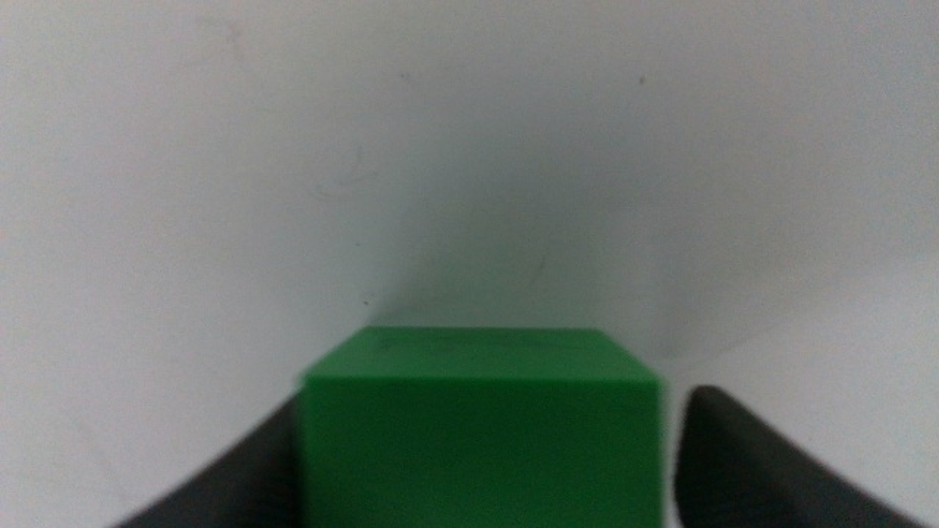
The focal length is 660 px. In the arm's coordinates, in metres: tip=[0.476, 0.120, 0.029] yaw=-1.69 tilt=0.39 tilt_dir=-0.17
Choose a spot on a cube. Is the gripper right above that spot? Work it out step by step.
Cube: at (481, 426)
Going straight down, the gripper lands at: (500, 446)
Offset right in the image ≈ -0.005 m
Offset up in the image ≈ 0.010 m
Image right, in the arm's axes = (cos(yaw), sin(yaw)) = (cos(-1.69), sin(-1.69)) = (-0.119, -0.993)
Image up, in the arm's axes = (-sin(yaw), cos(yaw)) = (0.993, -0.119)
Move = offset right × image right + offset up × image up = -0.005 × (-0.119, -0.993) + 0.010 × (0.993, -0.119) = (0.011, 0.004) m
New position = tip + move = (0.476, 0.120) + (0.011, 0.004) = (0.487, 0.124) m
Length of the move = √(0.011² + 0.004²) = 0.012 m
Lined up (within 0.02 m)? 0.012 < 0.02, so yes
